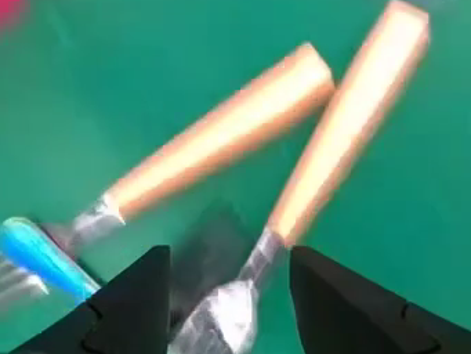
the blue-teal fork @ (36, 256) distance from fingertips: 0.130 m
